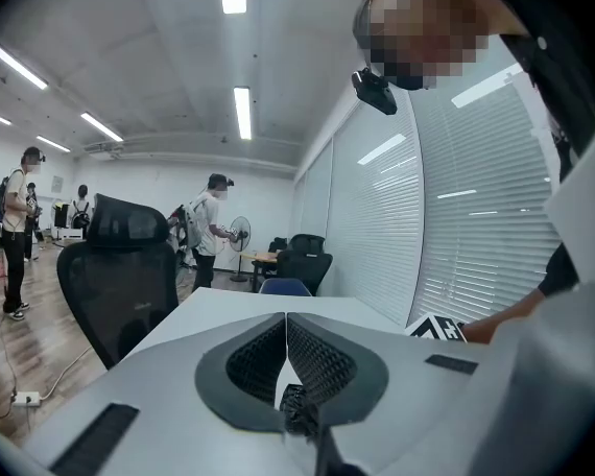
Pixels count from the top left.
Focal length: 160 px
Who's closer to the camera, the spot at <269, 270> or the spot at <319, 138>? Answer in a sentence.
From the camera's viewpoint, the closer of the spot at <269, 270> and the spot at <319, 138> is the spot at <319, 138>.
Okay, the spot at <315, 197> versus the spot at <176, 115>: which one's closer to the camera? Answer in a sentence.
Checking the spot at <315, 197> against the spot at <176, 115>, the one with less depth is the spot at <315, 197>.
Is the spot at <268, 123> less than 7.1 metres from the camera? True or false?
True.
How far does the camera sit from the spot at <208, 293>? Answer in m. Answer in a sentence.
The distance from the camera to the spot at <208, 293> is 0.76 metres.
How far back from the lens is the spot at <317, 216>? Answer in m. Answer in a sentence.
In camera coordinates, the spot at <317, 216> has a depth of 2.03 metres.
